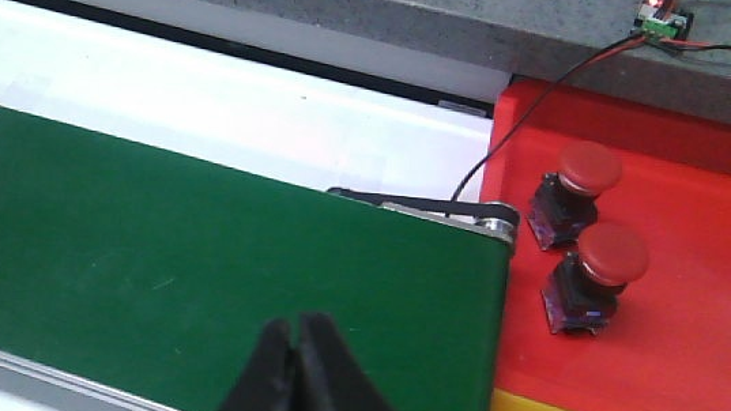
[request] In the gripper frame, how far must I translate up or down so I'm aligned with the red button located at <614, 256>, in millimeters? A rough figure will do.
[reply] Down by 93 mm
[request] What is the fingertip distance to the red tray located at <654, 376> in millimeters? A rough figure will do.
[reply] 367 mm
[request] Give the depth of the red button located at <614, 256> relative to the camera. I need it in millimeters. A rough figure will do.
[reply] 368 mm
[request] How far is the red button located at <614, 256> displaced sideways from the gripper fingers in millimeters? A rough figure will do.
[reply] Right by 171 mm
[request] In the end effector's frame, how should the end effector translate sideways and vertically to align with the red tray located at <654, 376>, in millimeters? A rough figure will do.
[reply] Right by 212 mm; down by 177 mm
